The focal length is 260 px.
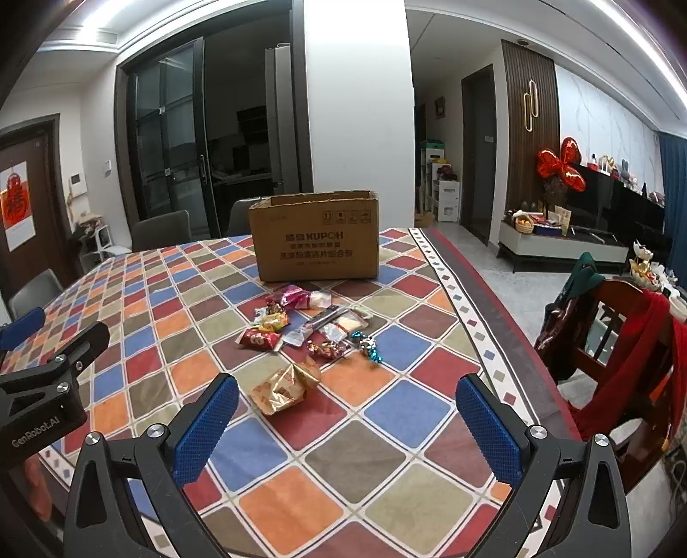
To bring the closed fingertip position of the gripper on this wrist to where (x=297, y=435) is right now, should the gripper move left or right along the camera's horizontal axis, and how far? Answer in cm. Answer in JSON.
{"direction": "left", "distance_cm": 5.0}

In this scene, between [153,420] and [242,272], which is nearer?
[153,420]

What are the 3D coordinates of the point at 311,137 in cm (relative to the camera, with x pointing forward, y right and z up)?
(129.2, -20.6, 89.5)

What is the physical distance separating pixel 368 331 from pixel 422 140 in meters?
4.698

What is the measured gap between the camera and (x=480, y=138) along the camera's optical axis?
8.076ft

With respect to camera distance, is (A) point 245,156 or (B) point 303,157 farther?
(A) point 245,156

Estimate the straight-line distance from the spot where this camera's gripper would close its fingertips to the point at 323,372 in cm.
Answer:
18.6

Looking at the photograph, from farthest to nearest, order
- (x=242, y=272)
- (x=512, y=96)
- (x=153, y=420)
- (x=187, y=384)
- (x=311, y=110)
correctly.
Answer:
(x=512, y=96) > (x=311, y=110) > (x=242, y=272) > (x=187, y=384) > (x=153, y=420)

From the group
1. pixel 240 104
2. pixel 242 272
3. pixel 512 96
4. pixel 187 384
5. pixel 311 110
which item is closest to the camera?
pixel 187 384

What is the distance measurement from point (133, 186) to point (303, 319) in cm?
214.1

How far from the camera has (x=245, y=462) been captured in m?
0.200

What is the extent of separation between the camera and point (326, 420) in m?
0.246

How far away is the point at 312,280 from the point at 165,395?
0.334m

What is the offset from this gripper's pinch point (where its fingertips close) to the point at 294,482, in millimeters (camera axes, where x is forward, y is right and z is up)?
(56, -48, -126)

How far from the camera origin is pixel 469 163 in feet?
9.504

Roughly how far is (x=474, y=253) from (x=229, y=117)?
3609mm

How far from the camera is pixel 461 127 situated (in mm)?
2766

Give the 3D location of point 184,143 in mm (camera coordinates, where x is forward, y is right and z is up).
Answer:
(1353, -1133, 1057)

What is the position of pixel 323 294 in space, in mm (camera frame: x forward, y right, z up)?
(445, -41, 3)

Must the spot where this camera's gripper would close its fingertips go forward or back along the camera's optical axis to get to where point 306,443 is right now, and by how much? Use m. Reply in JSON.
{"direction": "forward", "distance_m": 0.093}

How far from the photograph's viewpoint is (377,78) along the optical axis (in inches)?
43.07

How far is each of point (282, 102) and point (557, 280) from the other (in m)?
2.674

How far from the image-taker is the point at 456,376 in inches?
11.13

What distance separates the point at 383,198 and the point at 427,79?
3464mm

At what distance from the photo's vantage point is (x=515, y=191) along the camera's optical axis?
2.011 metres

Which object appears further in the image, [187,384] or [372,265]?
[372,265]

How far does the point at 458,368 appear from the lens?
0.293 meters
